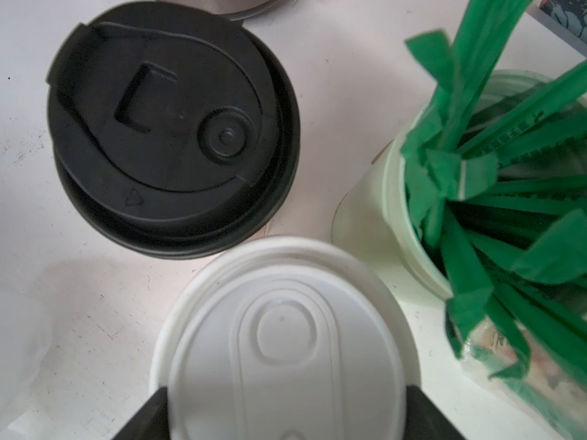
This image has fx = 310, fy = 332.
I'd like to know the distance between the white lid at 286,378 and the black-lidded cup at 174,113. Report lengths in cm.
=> Approximately 8.4 cm.
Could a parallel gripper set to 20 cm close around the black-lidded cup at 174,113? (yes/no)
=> yes
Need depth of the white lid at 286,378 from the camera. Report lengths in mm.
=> The white lid at 286,378 sits about 88 mm away.
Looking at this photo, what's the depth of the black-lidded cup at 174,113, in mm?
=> Approximately 99 mm.
